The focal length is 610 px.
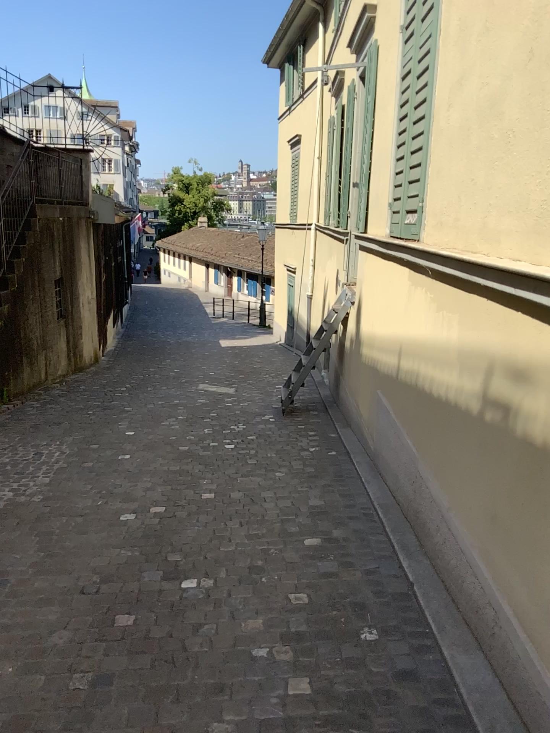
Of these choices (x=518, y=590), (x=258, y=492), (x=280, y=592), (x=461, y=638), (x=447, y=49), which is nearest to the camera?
(x=518, y=590)

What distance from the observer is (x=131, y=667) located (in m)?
2.32

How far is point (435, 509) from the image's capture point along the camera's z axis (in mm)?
2971

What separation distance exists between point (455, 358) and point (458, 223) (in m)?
0.61

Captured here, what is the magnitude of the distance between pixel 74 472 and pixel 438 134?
11.5ft

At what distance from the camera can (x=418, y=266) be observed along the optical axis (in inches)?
138

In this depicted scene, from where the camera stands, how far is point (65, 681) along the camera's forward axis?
88.0 inches

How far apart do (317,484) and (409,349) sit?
4.36ft

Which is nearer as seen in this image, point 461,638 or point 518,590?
point 518,590

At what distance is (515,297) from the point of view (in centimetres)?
214

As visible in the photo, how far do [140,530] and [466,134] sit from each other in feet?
8.97

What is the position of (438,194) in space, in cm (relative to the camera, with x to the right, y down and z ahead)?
(84, -88, 316)

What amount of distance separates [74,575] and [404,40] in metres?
3.65

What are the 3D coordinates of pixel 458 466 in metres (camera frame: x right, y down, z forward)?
(0.80, 0.45, 2.69)

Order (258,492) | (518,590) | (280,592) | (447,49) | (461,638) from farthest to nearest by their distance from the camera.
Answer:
1. (258,492)
2. (447,49)
3. (280,592)
4. (461,638)
5. (518,590)

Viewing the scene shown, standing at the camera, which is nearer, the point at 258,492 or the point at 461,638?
the point at 461,638

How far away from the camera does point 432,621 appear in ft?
8.34

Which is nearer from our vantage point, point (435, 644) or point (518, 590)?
point (518, 590)

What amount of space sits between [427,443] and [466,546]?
83 centimetres

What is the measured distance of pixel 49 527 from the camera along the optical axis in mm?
3711

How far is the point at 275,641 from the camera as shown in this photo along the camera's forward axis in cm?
246

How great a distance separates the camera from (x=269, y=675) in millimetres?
2250

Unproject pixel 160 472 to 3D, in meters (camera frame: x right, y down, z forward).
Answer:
(-0.89, 0.83, 4.71)
